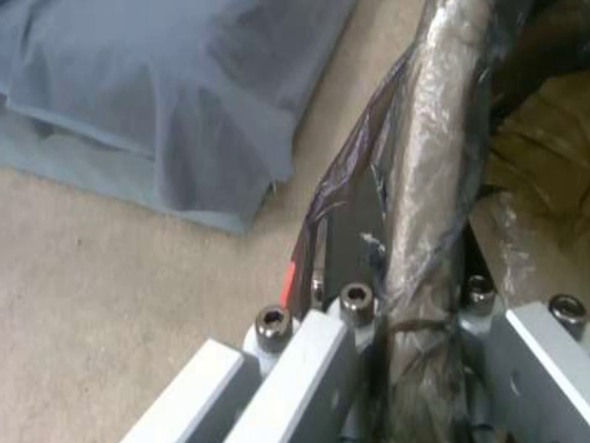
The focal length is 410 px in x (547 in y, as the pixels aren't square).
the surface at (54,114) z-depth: 49.9 cm
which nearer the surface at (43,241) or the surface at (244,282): The surface at (244,282)
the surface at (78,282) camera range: 70.3 cm
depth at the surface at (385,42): 81.5 cm
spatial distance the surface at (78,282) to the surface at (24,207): 23.0 cm
